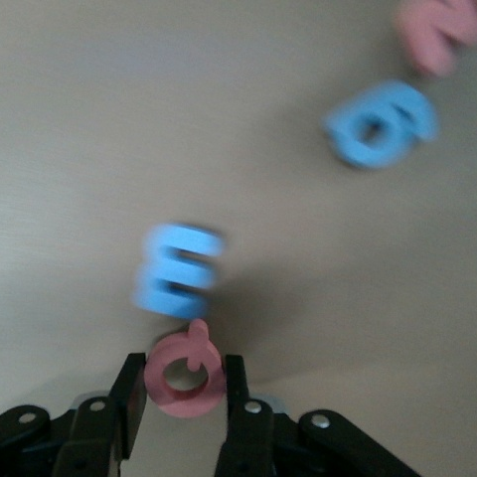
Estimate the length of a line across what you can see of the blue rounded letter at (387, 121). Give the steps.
Real size ≈ 3.5 cm
Opposite edges: (337, 153), (425, 98)
Size in the image = √((425 − 337)² + (153 − 98)²) = 104 px
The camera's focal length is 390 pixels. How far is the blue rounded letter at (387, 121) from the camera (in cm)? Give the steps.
Distance from the camera = focal length × real size ÷ size in the image = 390 × 3.5 ÷ 104 = 13.1 cm
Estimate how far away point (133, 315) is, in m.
0.16
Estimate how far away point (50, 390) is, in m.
0.17
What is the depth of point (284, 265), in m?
0.16
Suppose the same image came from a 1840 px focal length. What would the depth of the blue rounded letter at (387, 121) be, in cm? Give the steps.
Distance from the camera = focal length × real size ÷ size in the image = 1840 × 3.5 ÷ 104 = 61.9 cm
